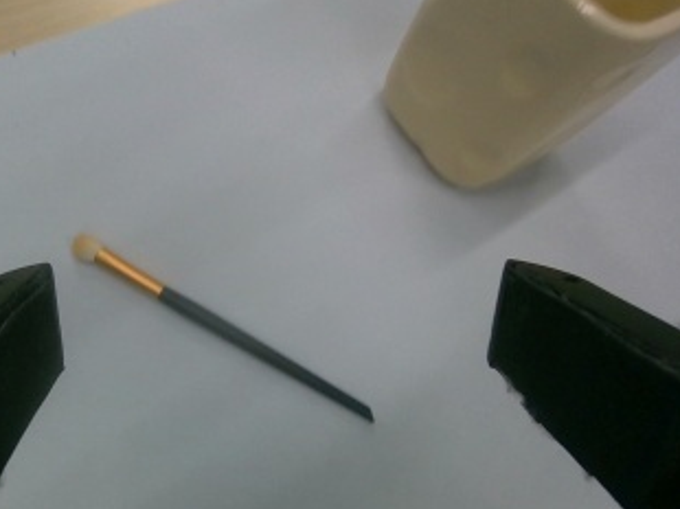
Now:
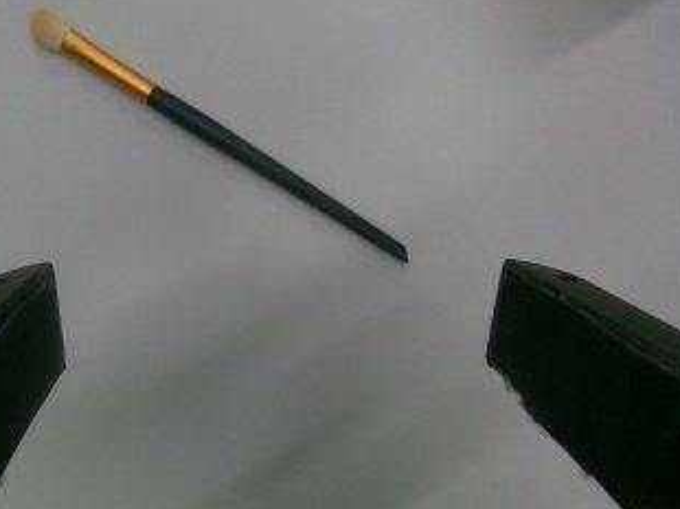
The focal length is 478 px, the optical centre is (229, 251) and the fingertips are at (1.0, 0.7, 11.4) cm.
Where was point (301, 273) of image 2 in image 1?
[285, 434]
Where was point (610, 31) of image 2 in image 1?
[508, 229]
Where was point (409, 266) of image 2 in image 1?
[375, 425]
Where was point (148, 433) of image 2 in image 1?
out of view
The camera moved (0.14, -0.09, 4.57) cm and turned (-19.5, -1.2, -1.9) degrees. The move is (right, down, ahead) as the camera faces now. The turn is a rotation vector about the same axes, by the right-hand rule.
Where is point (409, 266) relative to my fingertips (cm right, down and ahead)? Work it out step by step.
Match in image 1: (375, 425)
Lens distortion: small
Without the rotation = (375, 425) rotated by (19.5, 1.2, 1.9) degrees = (374, 260)
Parallax in x = 374 - 409 = -35 px
Pixels from centre = 374 - 229 = 145 px
Depth = (focal length * move right - pixels from centre * move ahead) / parallax = (478 * 0.14 - 145 * 4.57) / (-35) = (66.92 - 662.65) / (-35) = -595.73 / (-35) = 17.0 cm
Right of the camera = (x - centre x) * depth / focal length = (409 - 229) * 17.0 / 478 = 6.4 cm
Down from the camera = (y - centre y) * depth / focal length = (266 - 251) * 17.0 / 478 = 0.5 cm
Offset = (right, down, depth) - fingertips = (6.4, 0.5, 17.0) - (1.0, 0.7, 11.4) = (5.4, -0.2, 5.6) cm
Between the fingers? no
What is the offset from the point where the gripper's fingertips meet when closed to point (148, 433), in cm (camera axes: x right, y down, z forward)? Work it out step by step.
Match in image 1: out of view, so can't triangulate
Depth by eye: about 16.7 cm
Right of the camera = (x - centre x) * depth / focal length = (148 - 229) * 16.7 / 478 = -2.8 cm
Down from the camera = (y - centre y) * depth / focal length = (433 - 251) * 16.7 / 478 = 6.4 cm
Offset = (right, down, depth) - fingertips = (-2.8, 6.4, 16.7) - (1.0, 0.7, 11.4) = (-3.8, 5.7, 5.3) cm
Between the fingers? no
